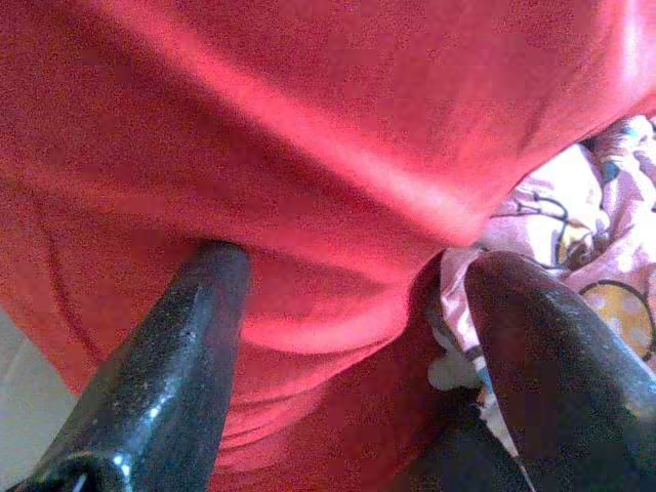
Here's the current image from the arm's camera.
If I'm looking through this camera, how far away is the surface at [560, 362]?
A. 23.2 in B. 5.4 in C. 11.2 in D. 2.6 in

D. 2.6 in

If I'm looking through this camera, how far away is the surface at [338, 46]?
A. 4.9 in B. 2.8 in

B. 2.8 in

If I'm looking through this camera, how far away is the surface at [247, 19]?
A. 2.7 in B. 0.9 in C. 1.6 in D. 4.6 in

A. 2.7 in

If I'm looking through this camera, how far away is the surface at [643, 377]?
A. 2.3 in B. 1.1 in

A. 2.3 in

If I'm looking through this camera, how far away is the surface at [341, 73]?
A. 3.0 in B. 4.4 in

A. 3.0 in

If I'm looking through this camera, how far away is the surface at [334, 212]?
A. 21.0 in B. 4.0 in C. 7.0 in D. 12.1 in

B. 4.0 in

